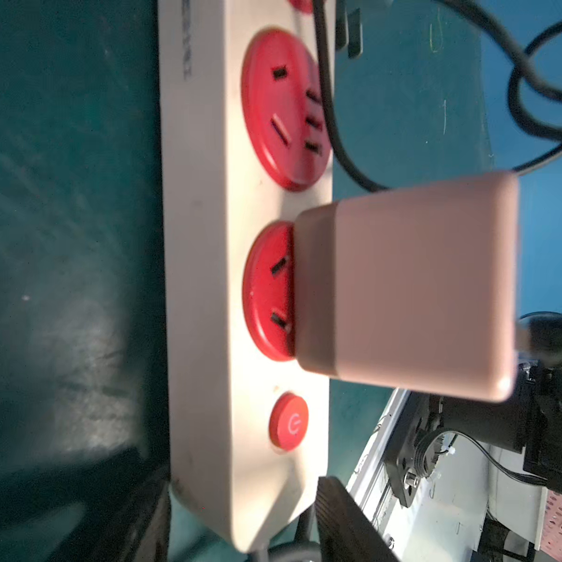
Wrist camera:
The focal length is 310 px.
- Suppose a detector swapped the horizontal pixel positions of the power strip and the button at (289,420), with x growing rightward. Would the x-value it gives the button at (289,420) be too large or too small?
- too small
- Which of the power strip or the button at (289,420) sits with a smaller gap to the image's lower border?
- the button
- Scanning the image column by column from right to left, which do you reach first, the power strip or the button at (289,420)?
- the button
- If the image is read out row by row starting from the top, is the power strip reached after the button at (289,420)?
- no
